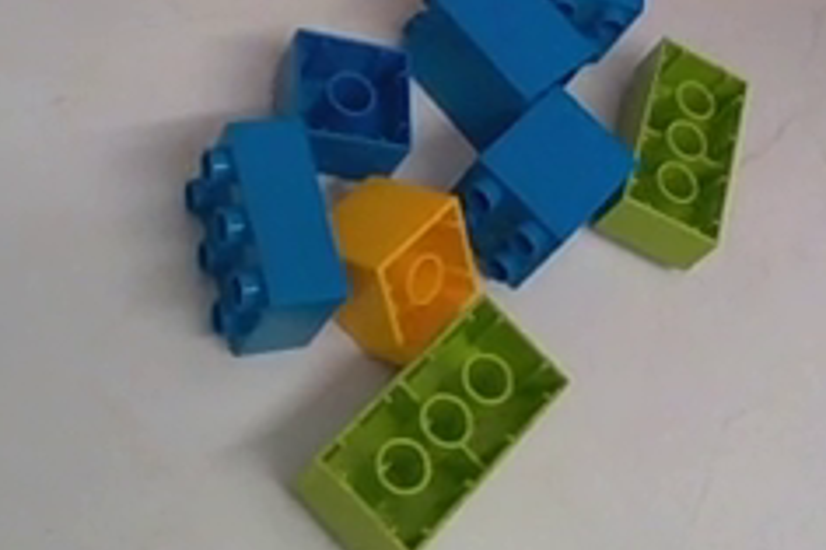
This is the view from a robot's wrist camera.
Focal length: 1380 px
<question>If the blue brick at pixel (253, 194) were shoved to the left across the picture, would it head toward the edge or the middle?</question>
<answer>the edge</answer>
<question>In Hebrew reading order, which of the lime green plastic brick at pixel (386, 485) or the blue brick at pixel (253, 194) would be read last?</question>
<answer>the blue brick</answer>
